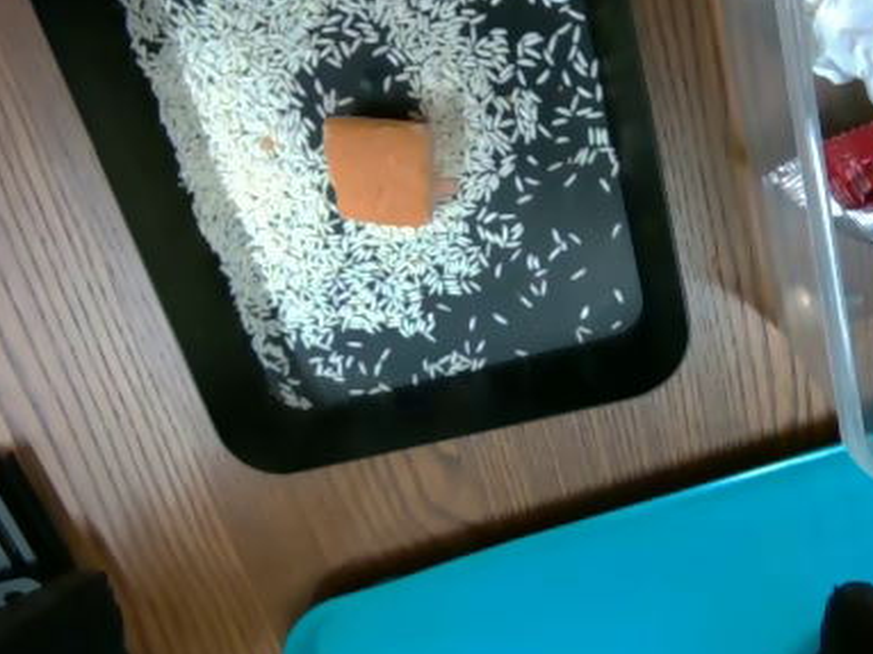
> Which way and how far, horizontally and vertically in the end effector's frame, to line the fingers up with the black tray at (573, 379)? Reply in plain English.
Move the gripper 4.2cm right and 7.4cm down.
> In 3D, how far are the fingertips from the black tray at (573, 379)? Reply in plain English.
Close to 21.6cm.
